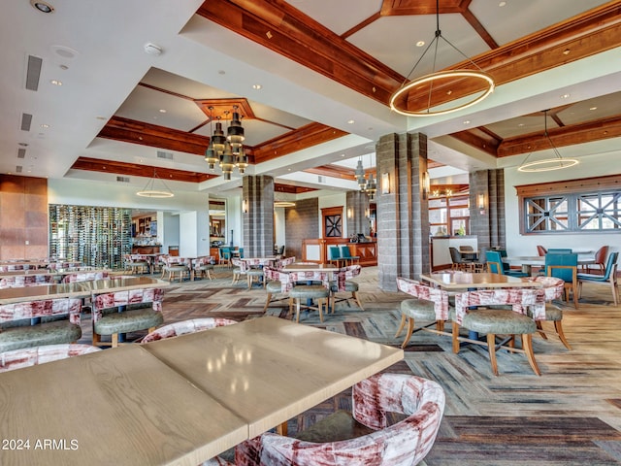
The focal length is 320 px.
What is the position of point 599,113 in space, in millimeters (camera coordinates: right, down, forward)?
(6525, -2709, 7188)

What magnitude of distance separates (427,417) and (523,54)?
576cm

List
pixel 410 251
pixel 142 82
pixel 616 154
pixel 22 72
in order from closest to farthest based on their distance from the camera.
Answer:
pixel 22 72 < pixel 142 82 < pixel 410 251 < pixel 616 154

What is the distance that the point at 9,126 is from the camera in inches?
210

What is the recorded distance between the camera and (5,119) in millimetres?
5043

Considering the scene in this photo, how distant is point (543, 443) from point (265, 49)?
448 centimetres

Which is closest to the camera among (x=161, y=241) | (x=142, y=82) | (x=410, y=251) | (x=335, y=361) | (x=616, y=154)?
(x=335, y=361)

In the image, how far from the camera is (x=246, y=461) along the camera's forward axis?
99 centimetres

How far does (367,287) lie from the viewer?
717cm

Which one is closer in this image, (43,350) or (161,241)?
(43,350)

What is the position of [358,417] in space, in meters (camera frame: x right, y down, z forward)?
(0.19, 0.73, 1.25)

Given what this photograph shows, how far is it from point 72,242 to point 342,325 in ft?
36.1

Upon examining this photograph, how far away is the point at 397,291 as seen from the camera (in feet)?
21.0

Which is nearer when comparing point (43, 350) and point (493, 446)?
point (43, 350)

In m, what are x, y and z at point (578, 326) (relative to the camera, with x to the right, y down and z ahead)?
(3.43, 1.20, 4.07)

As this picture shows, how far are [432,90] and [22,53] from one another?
5801mm

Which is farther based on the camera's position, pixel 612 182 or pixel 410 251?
pixel 612 182

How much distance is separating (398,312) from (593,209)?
745cm

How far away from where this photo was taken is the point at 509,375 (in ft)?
8.98

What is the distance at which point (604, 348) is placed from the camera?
3314 millimetres

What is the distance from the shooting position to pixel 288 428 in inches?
80.5

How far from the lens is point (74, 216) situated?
36.2ft

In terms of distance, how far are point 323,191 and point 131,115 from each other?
942cm
